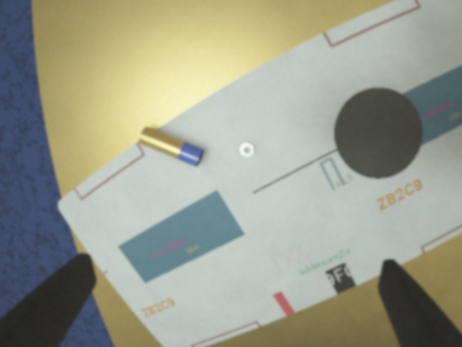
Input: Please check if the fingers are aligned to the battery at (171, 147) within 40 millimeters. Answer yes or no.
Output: no
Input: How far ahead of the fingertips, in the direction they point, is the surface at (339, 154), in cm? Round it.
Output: about 26 centimeters
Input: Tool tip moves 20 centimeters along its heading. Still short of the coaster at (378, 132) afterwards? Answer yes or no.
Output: yes
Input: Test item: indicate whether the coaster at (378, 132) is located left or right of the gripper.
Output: right
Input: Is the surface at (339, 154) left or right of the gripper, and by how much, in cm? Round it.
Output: 9 centimeters to the right
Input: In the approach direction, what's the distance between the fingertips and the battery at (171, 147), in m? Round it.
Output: about 0.25 meters
